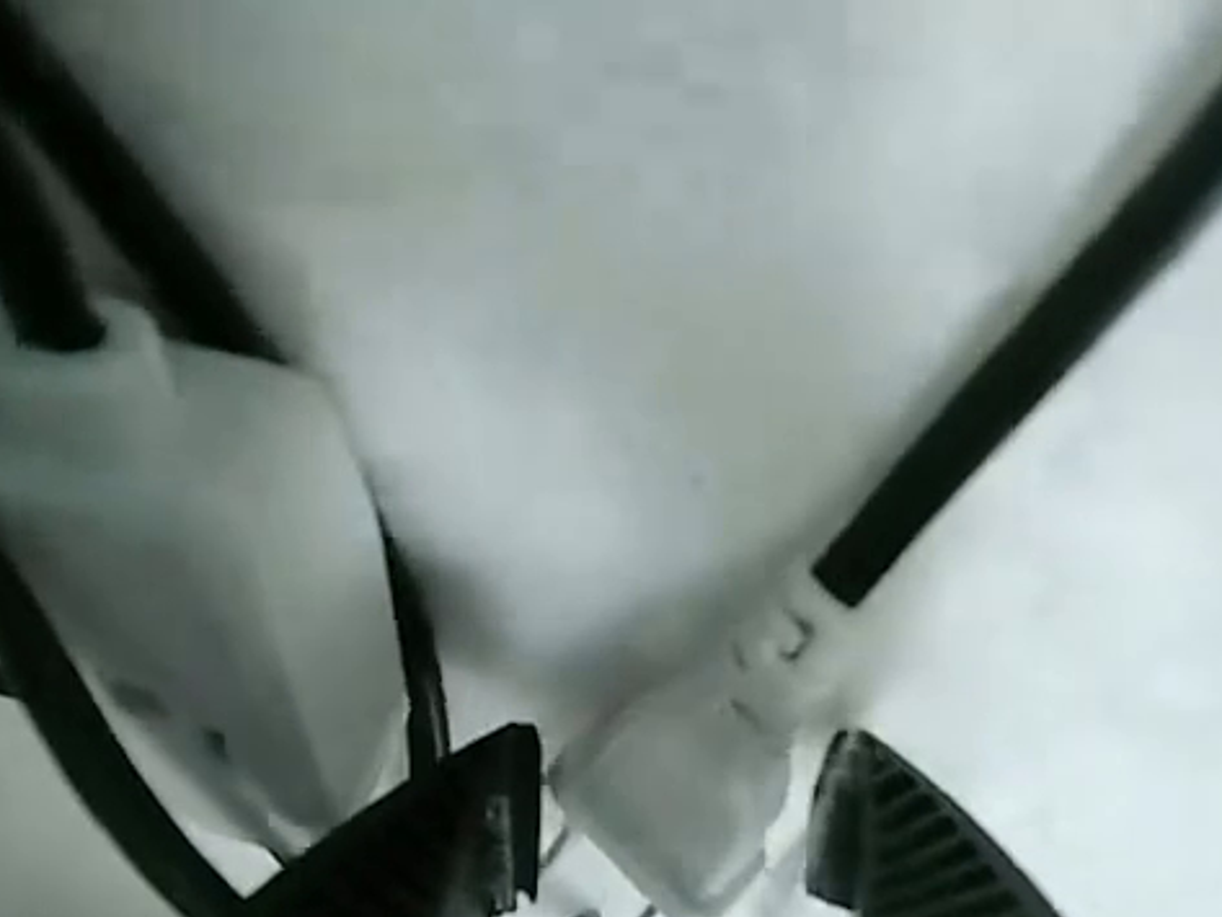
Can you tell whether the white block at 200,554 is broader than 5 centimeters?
no

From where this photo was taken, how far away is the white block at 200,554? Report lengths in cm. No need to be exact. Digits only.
8

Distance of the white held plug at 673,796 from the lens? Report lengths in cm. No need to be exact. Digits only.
12

